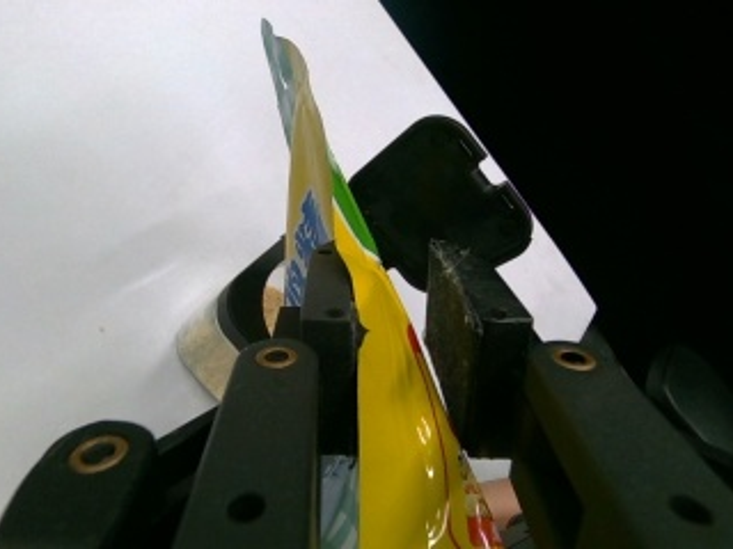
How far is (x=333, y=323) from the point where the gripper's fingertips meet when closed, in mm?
34

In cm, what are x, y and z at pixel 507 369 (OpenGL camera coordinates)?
(2.3, -1.5, -8.1)

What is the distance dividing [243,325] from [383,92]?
0.998ft

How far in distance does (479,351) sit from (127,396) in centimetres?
22.1

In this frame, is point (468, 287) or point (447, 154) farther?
point (447, 154)

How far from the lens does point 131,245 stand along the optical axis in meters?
0.271

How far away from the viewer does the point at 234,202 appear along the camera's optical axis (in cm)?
31.9

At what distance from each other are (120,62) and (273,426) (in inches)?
12.64

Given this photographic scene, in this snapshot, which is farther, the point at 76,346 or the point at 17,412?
the point at 76,346

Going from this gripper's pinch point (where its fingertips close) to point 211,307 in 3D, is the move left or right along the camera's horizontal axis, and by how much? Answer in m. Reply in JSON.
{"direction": "left", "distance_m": 0.076}

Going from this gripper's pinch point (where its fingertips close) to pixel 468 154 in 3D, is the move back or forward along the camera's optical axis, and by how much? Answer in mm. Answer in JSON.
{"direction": "forward", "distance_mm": 97}

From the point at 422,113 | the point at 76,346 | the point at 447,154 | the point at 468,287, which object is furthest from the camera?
the point at 422,113

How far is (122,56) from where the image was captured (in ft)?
1.006

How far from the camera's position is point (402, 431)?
88 mm

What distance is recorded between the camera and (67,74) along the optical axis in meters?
0.282

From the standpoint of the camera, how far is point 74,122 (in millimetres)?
275

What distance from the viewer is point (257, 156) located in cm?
34.1

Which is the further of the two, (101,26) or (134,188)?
(101,26)

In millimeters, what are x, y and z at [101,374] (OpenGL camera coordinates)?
(-132, -50, -241)

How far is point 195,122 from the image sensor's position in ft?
1.053

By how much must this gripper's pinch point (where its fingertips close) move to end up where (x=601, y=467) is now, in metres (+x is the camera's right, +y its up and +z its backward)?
(0.021, -0.019, 0.057)

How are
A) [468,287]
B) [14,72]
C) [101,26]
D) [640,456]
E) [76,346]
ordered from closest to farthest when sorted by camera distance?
[640,456] → [468,287] → [76,346] → [14,72] → [101,26]

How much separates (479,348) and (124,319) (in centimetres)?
22.8

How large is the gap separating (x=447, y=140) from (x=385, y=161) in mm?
31

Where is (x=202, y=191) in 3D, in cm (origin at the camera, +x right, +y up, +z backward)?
(-10.3, 5.3, -30.8)

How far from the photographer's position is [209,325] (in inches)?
9.19
